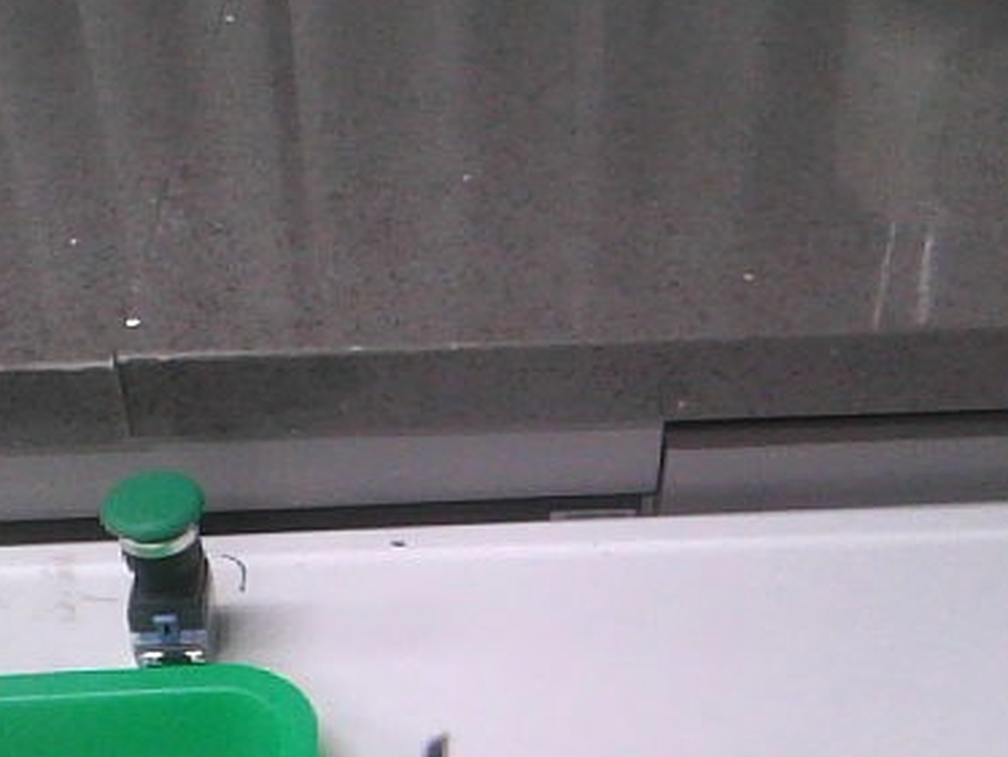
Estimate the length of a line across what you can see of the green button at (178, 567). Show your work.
Actual size: about 3.0 cm
Edges: (126, 571), (207, 565)
Size in pixels = sqrt((207 - 126)^2 + (571 - 565)^2) = 81 px
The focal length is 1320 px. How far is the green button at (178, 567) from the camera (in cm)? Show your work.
Distance from the camera = focal length * actual size / size in pixels = 1320 * 3.0 / 81 = 48.9 cm
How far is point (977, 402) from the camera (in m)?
0.55
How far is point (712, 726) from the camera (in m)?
0.49
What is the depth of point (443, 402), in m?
0.55
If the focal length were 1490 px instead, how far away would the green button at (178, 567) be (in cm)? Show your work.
Distance from the camera = focal length * actual size / size in pixels = 1490 * 3.0 / 81 = 55.2 cm
